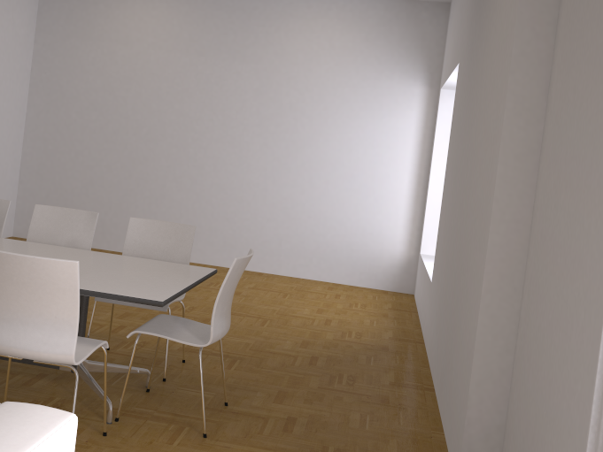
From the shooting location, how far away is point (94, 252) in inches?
194

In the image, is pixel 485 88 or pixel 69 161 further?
pixel 69 161

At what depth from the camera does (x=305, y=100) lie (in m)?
9.54

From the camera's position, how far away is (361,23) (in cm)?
940

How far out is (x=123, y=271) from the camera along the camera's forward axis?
4361 mm

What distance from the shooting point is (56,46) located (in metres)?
9.83

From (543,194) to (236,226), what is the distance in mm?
6494

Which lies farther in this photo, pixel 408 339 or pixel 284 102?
pixel 284 102

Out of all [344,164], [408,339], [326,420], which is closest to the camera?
[326,420]

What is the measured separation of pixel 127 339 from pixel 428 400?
218 centimetres

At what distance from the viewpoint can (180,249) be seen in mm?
5297

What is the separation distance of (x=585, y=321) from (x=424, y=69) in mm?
7104

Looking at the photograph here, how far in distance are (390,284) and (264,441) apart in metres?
5.64

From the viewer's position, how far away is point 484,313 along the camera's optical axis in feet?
12.4

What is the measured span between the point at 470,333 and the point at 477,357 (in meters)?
0.22

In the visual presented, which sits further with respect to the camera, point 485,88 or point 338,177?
point 338,177

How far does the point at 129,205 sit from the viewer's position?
32.4ft

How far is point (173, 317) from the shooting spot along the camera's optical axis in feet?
14.8

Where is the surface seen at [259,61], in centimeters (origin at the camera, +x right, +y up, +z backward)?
(-51, 203, -957)

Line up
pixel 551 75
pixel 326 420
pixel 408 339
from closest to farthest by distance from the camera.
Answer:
pixel 551 75, pixel 326 420, pixel 408 339

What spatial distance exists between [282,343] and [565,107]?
11.6ft

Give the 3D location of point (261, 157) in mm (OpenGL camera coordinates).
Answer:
(-493, 843, -9654)

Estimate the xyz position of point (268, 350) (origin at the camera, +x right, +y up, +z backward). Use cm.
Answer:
(-25, -94, -598)
